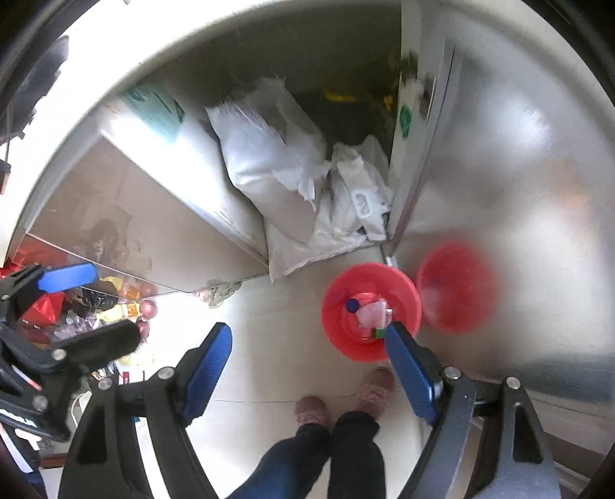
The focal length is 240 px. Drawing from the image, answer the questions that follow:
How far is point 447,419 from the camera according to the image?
0.05 m

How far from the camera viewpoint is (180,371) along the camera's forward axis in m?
0.07

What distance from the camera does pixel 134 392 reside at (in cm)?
6.0
